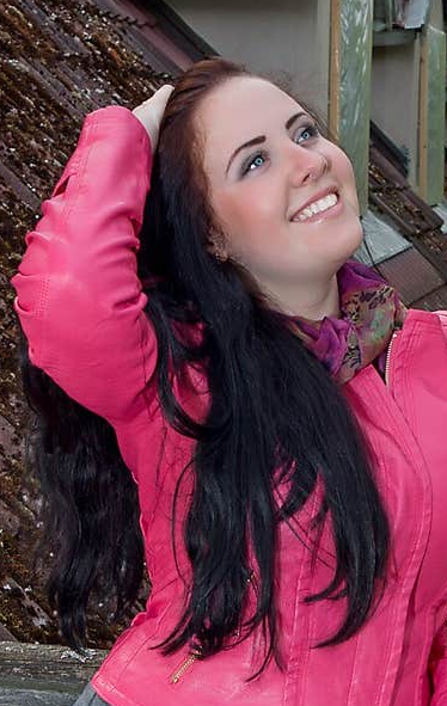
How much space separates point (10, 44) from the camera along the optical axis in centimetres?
490

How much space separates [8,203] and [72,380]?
2362 millimetres

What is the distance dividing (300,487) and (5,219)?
2352mm

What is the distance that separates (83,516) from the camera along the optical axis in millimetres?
1874

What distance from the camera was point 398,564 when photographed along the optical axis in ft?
5.32

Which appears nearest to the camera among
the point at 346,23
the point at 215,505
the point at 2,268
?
the point at 215,505

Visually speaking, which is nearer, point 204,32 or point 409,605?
point 409,605

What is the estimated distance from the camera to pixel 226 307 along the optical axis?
174cm

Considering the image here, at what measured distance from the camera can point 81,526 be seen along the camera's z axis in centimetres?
187

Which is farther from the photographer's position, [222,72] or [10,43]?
[10,43]

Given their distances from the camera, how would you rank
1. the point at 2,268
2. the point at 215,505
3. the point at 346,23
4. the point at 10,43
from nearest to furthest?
the point at 215,505 < the point at 2,268 < the point at 10,43 < the point at 346,23

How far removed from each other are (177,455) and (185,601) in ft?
0.56

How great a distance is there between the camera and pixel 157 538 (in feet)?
5.65

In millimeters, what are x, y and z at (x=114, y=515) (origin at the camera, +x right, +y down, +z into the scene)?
(-141, 211, 1875)

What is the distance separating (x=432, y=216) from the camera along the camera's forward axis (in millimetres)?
8194

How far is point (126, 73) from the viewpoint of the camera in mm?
5553

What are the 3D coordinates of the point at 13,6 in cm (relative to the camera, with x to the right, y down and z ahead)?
(-74, -122, 521)

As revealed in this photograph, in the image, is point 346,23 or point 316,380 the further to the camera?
point 346,23

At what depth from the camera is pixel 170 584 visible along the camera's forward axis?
5.54 ft

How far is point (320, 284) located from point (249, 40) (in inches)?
186

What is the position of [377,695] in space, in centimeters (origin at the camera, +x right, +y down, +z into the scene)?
(17, 38, 160)

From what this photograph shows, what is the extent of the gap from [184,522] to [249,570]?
104mm

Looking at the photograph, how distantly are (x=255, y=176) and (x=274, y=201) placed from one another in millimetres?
47
